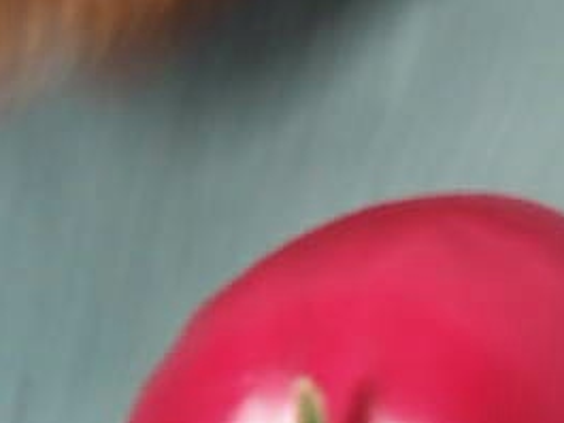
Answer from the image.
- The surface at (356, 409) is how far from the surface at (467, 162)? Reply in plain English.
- The surface at (356, 409) lies at a distance from the surface at (467, 162) of about 17.5 cm.
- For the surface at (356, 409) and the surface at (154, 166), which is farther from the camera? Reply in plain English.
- Ranking the surface at (356, 409) and the surface at (154, 166) by depth, the farther comes out as the surface at (154, 166).
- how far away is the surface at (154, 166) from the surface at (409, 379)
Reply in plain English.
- The surface at (409, 379) and the surface at (154, 166) are 20.2 cm apart.
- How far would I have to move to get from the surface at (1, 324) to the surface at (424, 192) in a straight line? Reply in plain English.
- The vector from the surface at (1, 324) to the surface at (424, 192) has a length of 11.8 cm.
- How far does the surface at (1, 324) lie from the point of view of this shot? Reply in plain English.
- From where the picture was taken, the surface at (1, 324) is about 27.2 cm away.
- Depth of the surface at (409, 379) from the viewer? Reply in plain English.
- The surface at (409, 379) lies at roughly 7.6 cm from the camera.
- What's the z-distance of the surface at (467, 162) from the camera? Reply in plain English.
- The distance from the camera to the surface at (467, 162) comes out to 24.5 cm.
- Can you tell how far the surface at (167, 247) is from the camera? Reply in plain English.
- The distance from the camera to the surface at (167, 247) comes out to 26.4 cm.
